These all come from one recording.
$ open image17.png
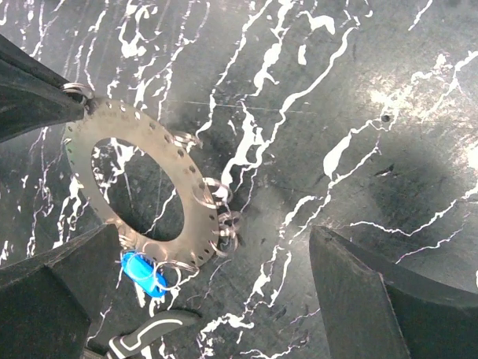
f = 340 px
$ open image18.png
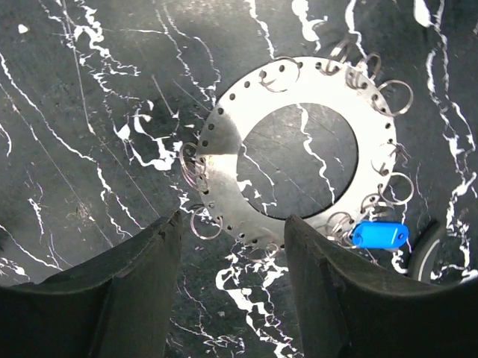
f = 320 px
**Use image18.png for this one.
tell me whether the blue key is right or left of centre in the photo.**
right

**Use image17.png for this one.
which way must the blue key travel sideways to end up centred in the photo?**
right

